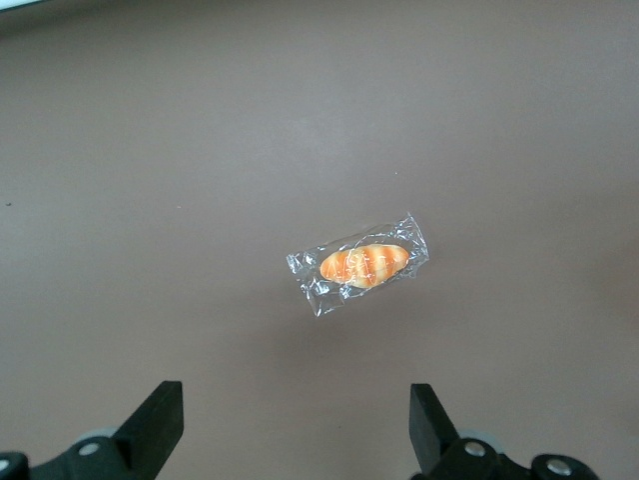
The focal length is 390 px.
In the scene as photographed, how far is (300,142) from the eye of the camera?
0.57 m

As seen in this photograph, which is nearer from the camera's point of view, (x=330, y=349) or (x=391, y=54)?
(x=391, y=54)

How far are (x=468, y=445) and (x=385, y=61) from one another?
55.9 cm

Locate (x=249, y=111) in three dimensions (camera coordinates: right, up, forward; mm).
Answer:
(-108, 197, 570)

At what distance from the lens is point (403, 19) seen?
551 millimetres

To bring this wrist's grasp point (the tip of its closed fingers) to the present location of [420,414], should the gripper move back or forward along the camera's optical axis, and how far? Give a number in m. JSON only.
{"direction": "back", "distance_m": 0.033}

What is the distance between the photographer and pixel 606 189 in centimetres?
57.9

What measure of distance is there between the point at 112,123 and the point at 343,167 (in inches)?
13.84

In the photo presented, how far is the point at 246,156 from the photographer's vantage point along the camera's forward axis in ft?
1.90

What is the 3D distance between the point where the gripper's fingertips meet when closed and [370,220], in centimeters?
44.3

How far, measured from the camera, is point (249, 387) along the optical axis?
62.3 centimetres

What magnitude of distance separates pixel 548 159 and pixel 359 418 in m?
0.50

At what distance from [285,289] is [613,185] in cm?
52.0

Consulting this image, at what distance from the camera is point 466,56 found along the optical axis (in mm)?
556

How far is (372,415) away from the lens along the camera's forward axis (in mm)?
626

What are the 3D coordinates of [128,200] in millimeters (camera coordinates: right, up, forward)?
(-296, 69, 589)

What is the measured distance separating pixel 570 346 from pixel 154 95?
0.75 meters

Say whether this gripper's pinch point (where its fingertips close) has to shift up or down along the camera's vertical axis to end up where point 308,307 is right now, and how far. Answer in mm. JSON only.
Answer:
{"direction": "down", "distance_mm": 44}

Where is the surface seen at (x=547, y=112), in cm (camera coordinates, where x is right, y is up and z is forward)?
(33.1, 19.5, 56.5)

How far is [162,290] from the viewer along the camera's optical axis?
1.987 feet

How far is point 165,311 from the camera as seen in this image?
0.61 meters

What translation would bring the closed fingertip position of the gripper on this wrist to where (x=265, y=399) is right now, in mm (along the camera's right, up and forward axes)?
(-80, -197, 462)

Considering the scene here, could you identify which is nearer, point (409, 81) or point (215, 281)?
point (409, 81)

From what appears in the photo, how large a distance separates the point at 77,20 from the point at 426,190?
0.56m
